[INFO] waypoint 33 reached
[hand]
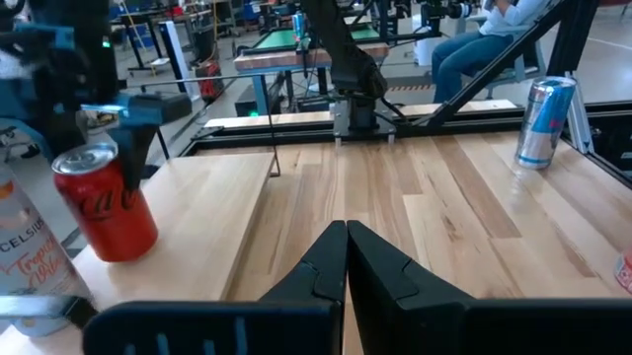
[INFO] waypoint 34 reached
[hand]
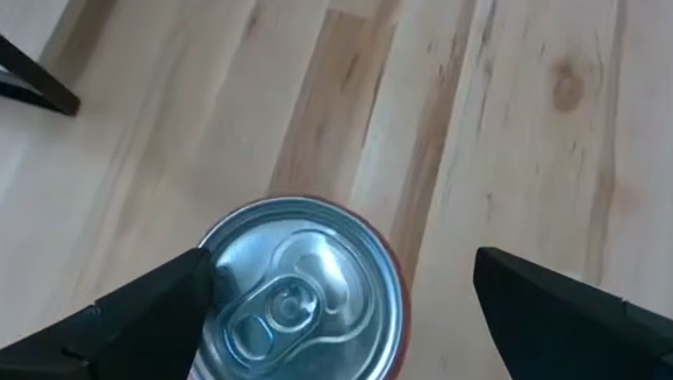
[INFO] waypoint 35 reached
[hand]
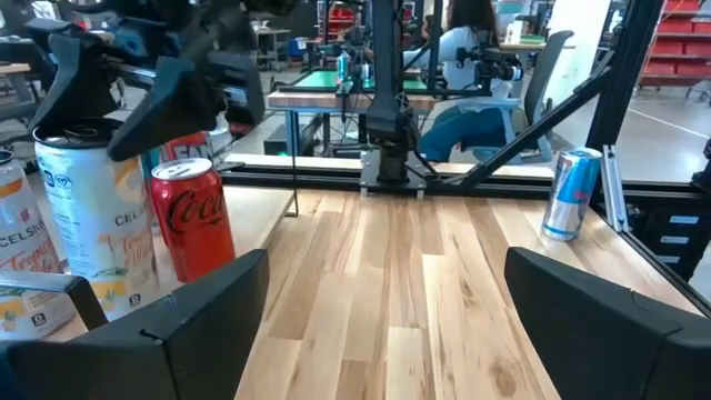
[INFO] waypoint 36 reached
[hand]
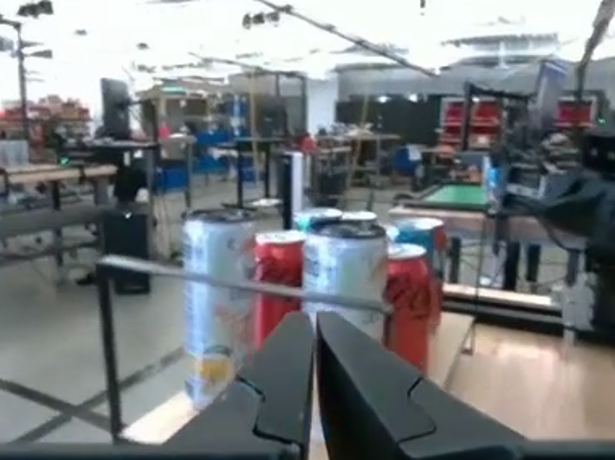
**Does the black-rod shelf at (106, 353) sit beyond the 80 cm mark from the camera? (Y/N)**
N

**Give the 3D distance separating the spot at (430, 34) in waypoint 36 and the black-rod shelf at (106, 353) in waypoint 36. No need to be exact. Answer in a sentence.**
distance from the spot at (430, 34) in waypoint 36 to the black-rod shelf at (106, 353) in waypoint 36 is roughly 482 cm

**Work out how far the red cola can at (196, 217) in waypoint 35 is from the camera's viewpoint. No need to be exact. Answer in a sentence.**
Along the camera's viewing axis, the red cola can at (196, 217) in waypoint 35 is 34 cm out.

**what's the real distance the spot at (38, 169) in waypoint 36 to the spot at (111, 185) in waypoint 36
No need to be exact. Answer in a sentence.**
The Euclidean distance from the spot at (38, 169) in waypoint 36 to the spot at (111, 185) in waypoint 36 measures 89 cm.

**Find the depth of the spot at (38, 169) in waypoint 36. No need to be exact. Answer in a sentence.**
The estimated depth of the spot at (38, 169) in waypoint 36 from the camera is 354 cm.

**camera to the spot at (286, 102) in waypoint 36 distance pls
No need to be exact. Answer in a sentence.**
The distance between the lens and the spot at (286, 102) in waypoint 36 is 505 cm.

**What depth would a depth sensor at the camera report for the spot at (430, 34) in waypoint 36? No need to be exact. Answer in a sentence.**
The spot at (430, 34) in waypoint 36 is at a depth of 468 cm.

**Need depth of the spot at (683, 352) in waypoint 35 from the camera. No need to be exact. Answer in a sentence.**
The spot at (683, 352) in waypoint 35 lies at roughly 6 cm from the camera.

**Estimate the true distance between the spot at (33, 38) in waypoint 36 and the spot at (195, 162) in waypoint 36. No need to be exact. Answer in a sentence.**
The straight-line distance between the spot at (33, 38) in waypoint 36 and the spot at (195, 162) in waypoint 36 is 185 cm.

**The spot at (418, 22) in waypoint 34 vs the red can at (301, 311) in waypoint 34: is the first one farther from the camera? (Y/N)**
Y

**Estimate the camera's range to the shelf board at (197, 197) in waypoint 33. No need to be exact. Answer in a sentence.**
The shelf board at (197, 197) in waypoint 33 sits 46 cm from the camera.

